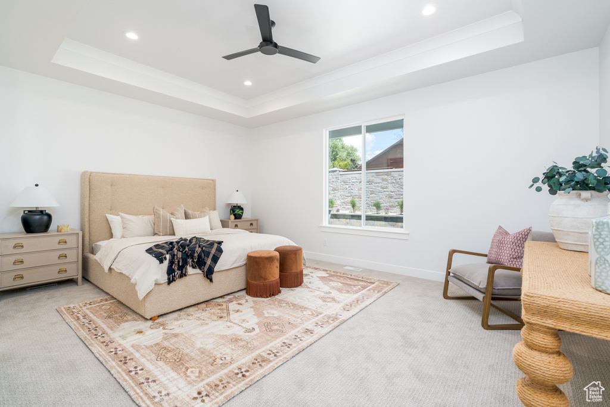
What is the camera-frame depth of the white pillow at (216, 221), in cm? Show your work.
Edge pixels: (213, 210), (216, 229)
Physical size across the view ≈ 32.9 cm
Apparent size = √((216 - 213)² + (229 - 210)²) = 19 px
Focal length ≈ 280 px
Distance = focal length · physical size / apparent size = 280 · 32.9 / 19 = 484.8 cm
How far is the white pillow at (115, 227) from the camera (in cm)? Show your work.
Edge pixels: (112, 215), (119, 238)
Physical size across the view ≈ 33.6 cm
Apparent size = √((119 - 112)² + (238 - 215)²) = 24 px
Distance = focal length · physical size / apparent size = 280 · 33.6 / 24 = 392.0 cm
